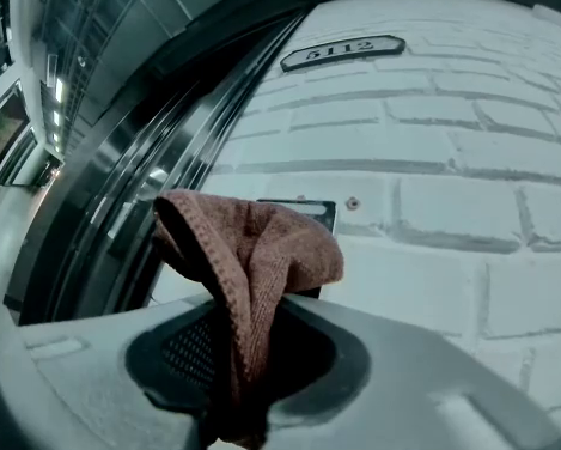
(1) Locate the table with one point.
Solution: I don't see any table in this image.
(2) nearer the camera? the spot at pixel column 105, row 139 or the number plate
Solution: the number plate
(3) Depth to the spot at pixel column 136, row 268, please. Round it.
Solution: approx. 0.18 meters
